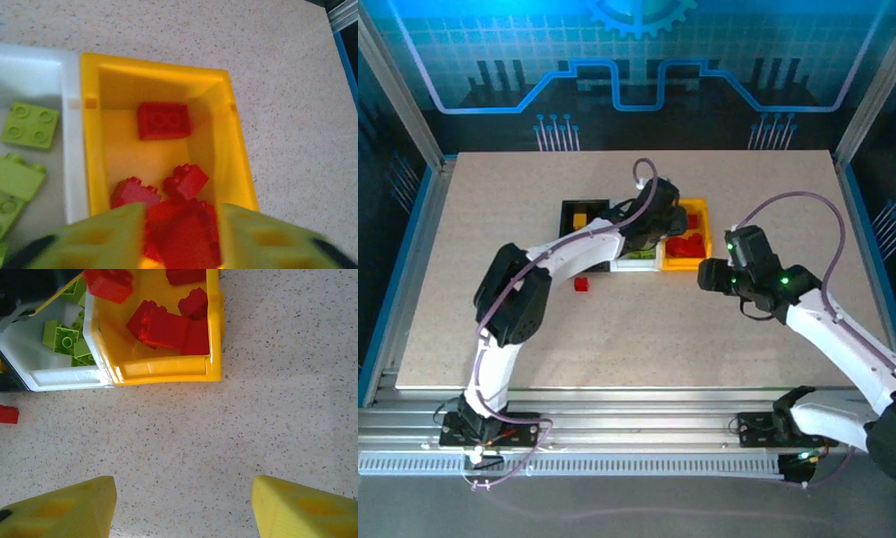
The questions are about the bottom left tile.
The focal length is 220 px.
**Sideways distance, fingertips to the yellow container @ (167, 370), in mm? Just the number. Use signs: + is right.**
-14

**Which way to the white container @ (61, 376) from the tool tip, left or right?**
left

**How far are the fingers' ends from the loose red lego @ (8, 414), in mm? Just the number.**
320

